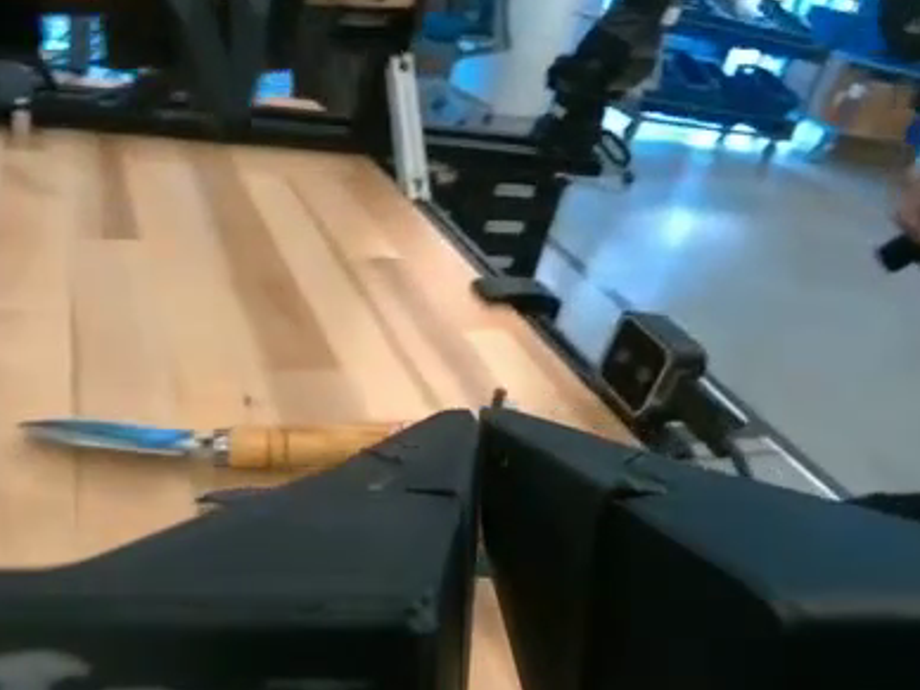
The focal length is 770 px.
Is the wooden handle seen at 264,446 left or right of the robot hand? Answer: Left.
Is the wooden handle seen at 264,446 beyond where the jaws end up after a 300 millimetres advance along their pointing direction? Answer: Nope.
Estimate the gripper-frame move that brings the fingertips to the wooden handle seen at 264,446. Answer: 71 millimetres left / 107 millimetres down / 188 millimetres forward.
